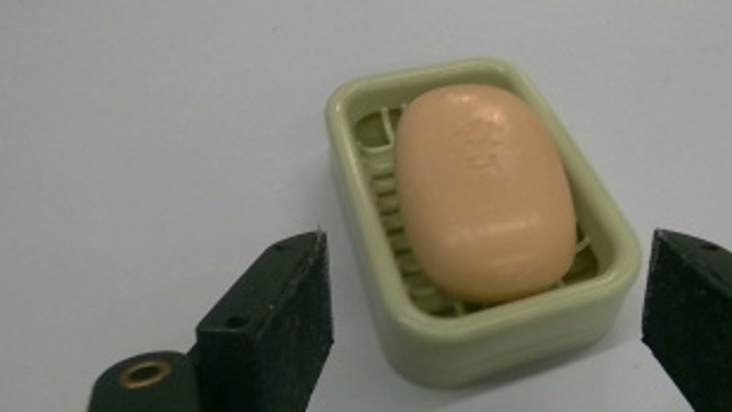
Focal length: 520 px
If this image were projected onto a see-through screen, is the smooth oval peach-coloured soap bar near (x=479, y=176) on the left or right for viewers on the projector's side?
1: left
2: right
2
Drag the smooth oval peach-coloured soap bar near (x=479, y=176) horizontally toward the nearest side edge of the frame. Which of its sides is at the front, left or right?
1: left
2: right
2
